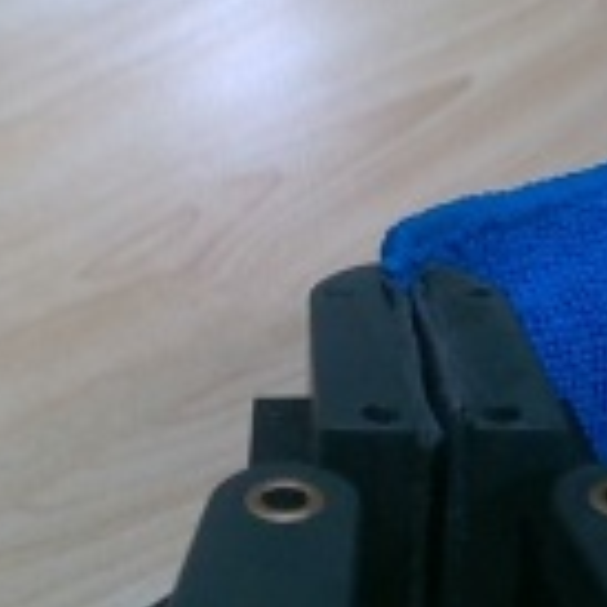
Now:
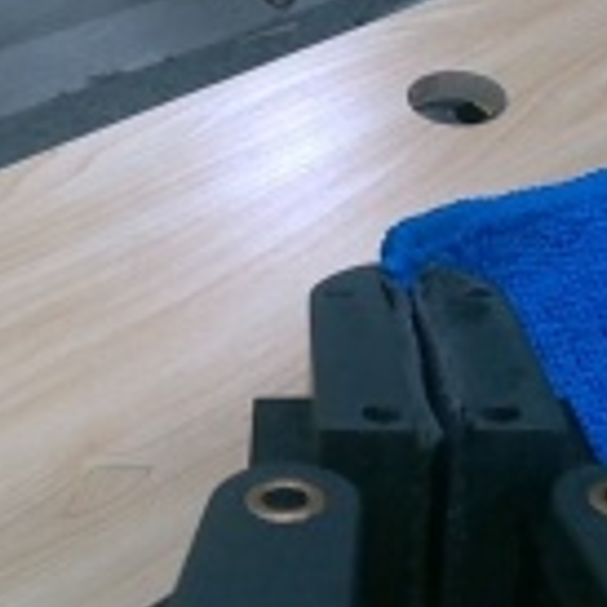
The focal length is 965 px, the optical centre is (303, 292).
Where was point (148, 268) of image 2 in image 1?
out of view
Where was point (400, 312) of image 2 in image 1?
on the gripper
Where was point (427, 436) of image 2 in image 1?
on the gripper
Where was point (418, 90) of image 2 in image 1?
out of view
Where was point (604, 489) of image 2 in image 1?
on the gripper
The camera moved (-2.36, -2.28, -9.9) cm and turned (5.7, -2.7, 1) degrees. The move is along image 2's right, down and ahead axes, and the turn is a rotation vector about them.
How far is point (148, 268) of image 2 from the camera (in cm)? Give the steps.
Match in image 1: out of view, so can't triangulate
Estimated depth ≈ 39.3 cm
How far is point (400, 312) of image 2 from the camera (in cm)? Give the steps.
Match in image 1: it moves with the camera, so can't triangulate
Estimated depth ≈ 10.8 cm
